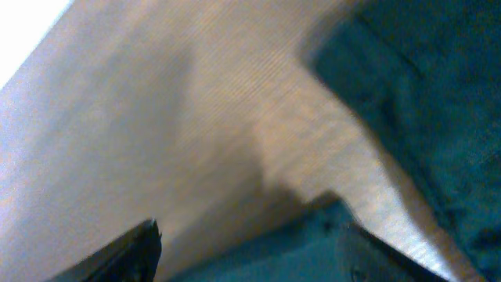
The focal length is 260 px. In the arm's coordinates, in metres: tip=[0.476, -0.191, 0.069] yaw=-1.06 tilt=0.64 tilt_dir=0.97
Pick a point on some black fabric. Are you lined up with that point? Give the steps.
Black fabric: at (408, 63)
Where the gripper would land, going straight down: (284, 208)
Gap right in the image ≈ 0.071 m
Gap up in the image ≈ 0.082 m
Image right, in the arm's axes = (cos(yaw), sin(yaw)) = (cos(-1.06), sin(-1.06)) = (0.489, -0.872)
Image up, in the arm's axes = (-sin(yaw), cos(yaw)) = (0.872, 0.489)
Move = gap right × image right + gap up × image up = 0.071 × (0.489, -0.872) + 0.082 × (0.872, 0.489) = (0.106, -0.022) m
Target = tip + move = (0.476, -0.191) + (0.106, -0.022) = (0.582, -0.213) m
Distance to move = √(0.106² + (-0.022)²) = 0.108 m
Lined up (within 0.02 m)? 0.108 ≥ 0.02, so no
